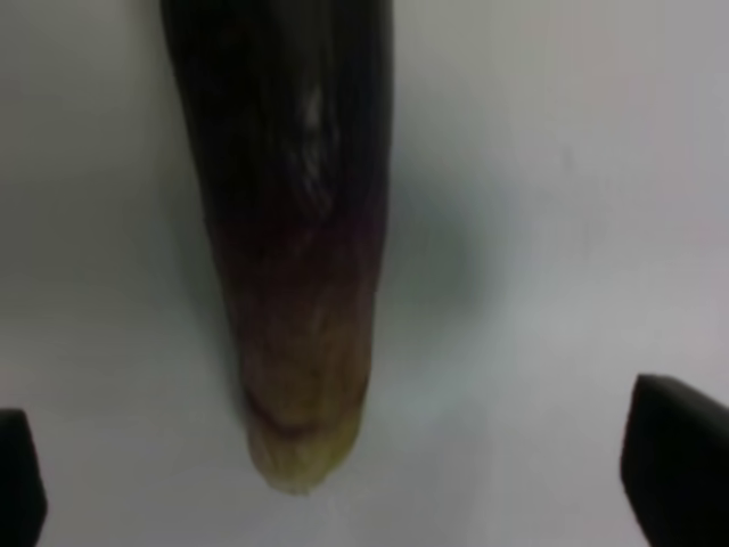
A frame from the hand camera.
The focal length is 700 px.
In this photo, does point (660, 204) lie less than 10 cm from the point the shot was taken from? (yes/no)
Answer: no
Estimate the distance that separates point (660, 204) and point (428, 107). I need it in cm. Just the number.
Answer: 6.2
What distance separates point (138, 174) from point (710, 81)? I need it in cm. Just the number.
Answer: 13.6
